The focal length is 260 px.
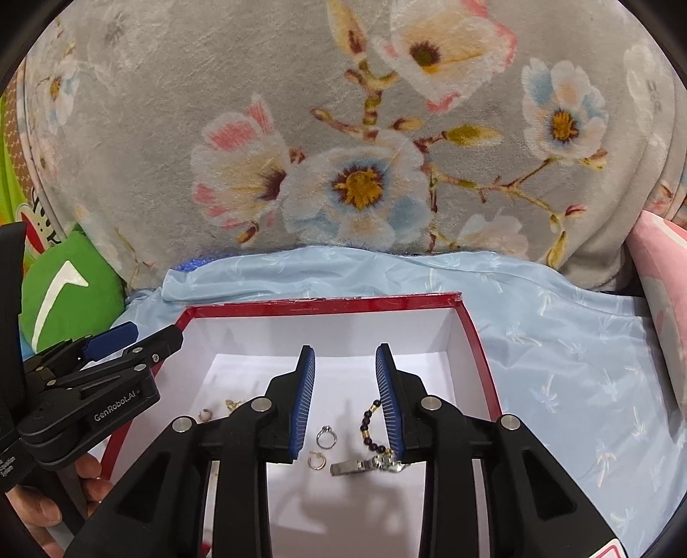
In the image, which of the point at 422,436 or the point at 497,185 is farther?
the point at 497,185

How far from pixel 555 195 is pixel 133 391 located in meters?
0.495

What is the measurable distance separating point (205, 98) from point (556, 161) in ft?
1.562

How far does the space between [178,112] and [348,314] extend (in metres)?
0.352

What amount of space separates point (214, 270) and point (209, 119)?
25.8cm

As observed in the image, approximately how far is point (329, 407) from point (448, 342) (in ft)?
0.503

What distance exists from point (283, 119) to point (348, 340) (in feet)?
0.916

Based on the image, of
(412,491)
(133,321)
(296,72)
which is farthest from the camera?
(133,321)

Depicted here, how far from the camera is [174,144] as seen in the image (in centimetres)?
28.3

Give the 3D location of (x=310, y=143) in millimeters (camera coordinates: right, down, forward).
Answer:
(-44, -183, 298)

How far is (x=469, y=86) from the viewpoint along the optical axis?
0.718 ft

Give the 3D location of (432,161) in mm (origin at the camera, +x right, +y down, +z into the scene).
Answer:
(112, -163, 302)

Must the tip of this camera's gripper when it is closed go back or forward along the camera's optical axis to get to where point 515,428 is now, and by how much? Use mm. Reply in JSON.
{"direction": "back", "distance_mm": 69}

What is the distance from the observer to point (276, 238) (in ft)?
1.363

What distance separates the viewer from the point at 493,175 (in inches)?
11.69

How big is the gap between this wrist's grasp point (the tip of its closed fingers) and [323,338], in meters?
0.178

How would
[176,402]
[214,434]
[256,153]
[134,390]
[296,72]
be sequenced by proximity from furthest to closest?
[256,153] > [176,402] > [296,72] > [134,390] > [214,434]

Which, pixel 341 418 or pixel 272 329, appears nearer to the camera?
pixel 341 418

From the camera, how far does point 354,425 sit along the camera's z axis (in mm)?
247

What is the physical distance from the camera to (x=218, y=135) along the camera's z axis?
281 millimetres

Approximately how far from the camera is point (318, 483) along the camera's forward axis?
198 millimetres

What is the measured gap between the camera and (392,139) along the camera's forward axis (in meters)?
0.284

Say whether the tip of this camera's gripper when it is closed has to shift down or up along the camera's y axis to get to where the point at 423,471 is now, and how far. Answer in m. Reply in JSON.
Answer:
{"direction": "down", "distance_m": 0.132}

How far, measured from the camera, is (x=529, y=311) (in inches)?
11.84

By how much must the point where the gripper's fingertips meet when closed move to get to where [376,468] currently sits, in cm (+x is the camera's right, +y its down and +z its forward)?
(2.7, 12.9, 7.4)

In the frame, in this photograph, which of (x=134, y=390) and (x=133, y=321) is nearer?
(x=134, y=390)

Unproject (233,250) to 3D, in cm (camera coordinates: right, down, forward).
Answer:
(-19.6, -6.8, 43.7)
